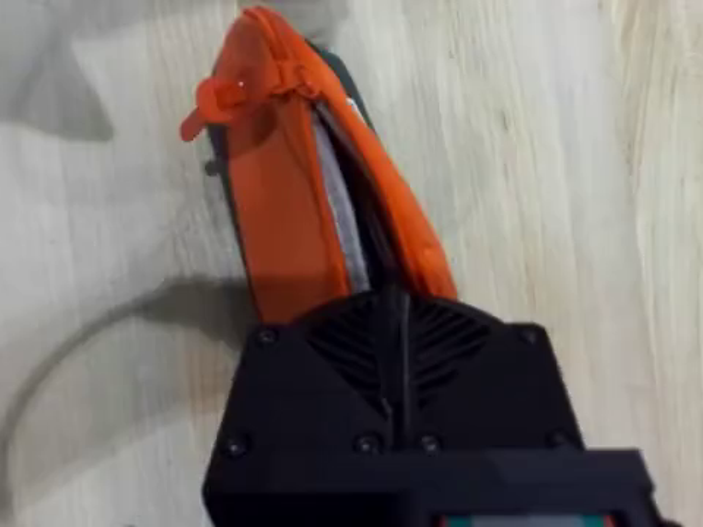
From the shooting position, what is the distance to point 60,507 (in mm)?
273

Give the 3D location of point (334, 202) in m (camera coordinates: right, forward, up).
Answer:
(-0.006, 0.214, 0.024)

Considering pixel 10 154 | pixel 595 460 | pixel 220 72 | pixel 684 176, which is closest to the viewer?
pixel 595 460

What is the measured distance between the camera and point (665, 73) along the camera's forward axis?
1.109 feet

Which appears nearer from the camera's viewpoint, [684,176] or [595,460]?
[595,460]

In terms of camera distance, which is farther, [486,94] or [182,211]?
[486,94]

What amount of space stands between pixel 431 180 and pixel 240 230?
0.371 ft

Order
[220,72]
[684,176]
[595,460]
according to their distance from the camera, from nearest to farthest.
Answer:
[595,460] < [220,72] < [684,176]

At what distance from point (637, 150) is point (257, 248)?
251 mm

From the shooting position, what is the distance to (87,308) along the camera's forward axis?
0.276 m

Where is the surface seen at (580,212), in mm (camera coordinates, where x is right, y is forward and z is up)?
(143, 325, 32)

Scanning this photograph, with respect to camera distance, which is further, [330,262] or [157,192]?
[157,192]

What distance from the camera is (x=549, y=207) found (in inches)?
12.64

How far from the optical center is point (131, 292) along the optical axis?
28.0cm

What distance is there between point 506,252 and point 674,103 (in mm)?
159

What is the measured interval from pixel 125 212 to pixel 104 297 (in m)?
0.044

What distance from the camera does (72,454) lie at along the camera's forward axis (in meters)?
0.274

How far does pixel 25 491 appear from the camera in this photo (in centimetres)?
27.1

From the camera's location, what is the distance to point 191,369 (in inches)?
11.18

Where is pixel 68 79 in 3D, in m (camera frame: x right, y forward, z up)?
(-0.140, 0.277, 0.092)

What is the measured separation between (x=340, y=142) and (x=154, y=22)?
14.7 centimetres

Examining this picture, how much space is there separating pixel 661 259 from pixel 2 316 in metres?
0.375

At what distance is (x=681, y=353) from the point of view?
33.6 cm
